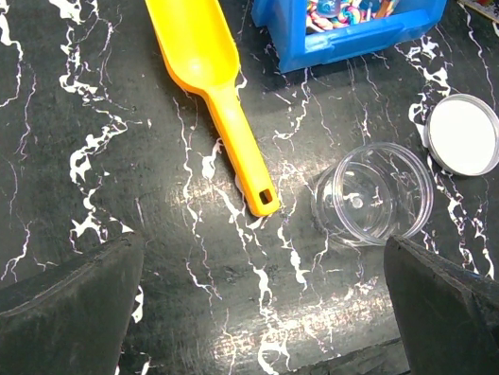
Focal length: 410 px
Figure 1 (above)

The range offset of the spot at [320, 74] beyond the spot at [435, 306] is 12 inches.
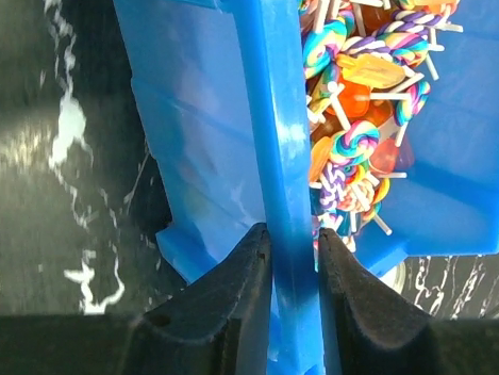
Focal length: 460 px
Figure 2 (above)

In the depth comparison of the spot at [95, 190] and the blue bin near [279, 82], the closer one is the blue bin near [279, 82].
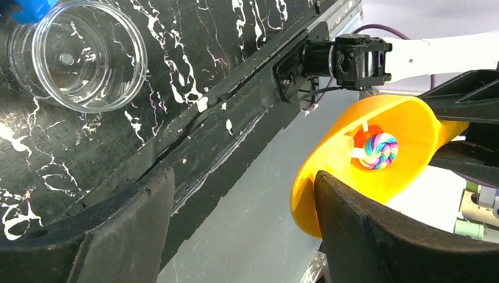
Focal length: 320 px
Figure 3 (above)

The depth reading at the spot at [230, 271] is 20 inches.
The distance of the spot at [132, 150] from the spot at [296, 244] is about 19 inches.
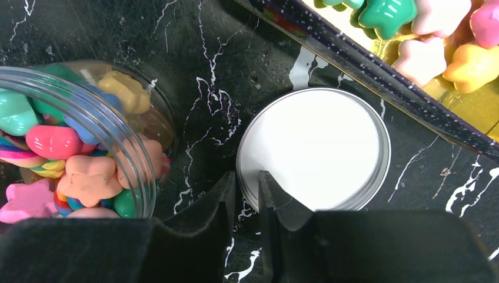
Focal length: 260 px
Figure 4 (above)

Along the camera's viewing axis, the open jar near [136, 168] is 3 inches out.
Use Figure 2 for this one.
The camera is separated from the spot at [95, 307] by 9 inches.
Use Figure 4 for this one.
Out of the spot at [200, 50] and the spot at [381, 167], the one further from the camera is the spot at [381, 167].
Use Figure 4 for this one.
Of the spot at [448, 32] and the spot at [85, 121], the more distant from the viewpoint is the spot at [448, 32].
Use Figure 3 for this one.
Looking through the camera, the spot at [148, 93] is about 14 inches away.
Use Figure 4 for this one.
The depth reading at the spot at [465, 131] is 4 inches.
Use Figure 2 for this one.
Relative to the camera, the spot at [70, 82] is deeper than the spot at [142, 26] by 1 inch.
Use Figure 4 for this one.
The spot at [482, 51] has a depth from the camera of 5 inches.
